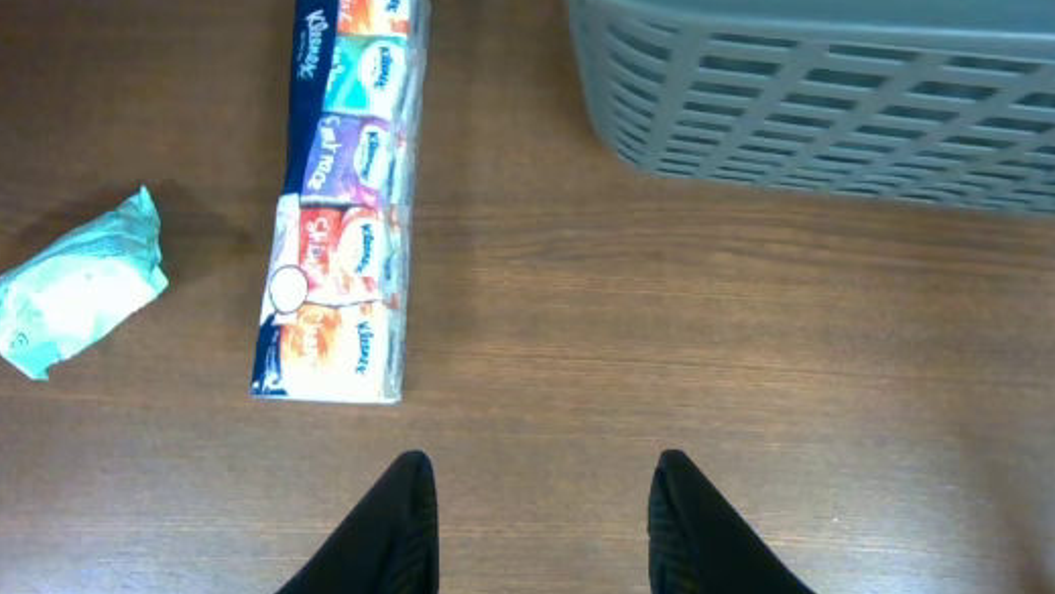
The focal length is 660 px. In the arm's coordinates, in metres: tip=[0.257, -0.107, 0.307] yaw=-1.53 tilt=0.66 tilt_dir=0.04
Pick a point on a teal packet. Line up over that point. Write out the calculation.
Teal packet: at (61, 300)
Going straight down, the gripper lands at: (563, 416)
Error right in the image ≈ -0.299 m
Error up in the image ≈ 0.063 m
Image right, in the arm's axes = (cos(yaw), sin(yaw)) = (cos(-1.53), sin(-1.53)) = (0.041, -0.999)
Image up, in the arm's axes = (-sin(yaw), cos(yaw)) = (0.999, 0.041)
Move = error right · image right + error up · image up = -0.299 · (0.041, -0.999) + 0.063 · (0.999, 0.041) = (0.051, 0.301) m
Goal = tip + move = (0.257, -0.107) + (0.051, 0.301) = (0.308, 0.194) m
Distance to move = √(0.051² + 0.301²) = 0.305 m
Lined up before moving (within 0.02 m)? 0.305 ≥ 0.02, so no
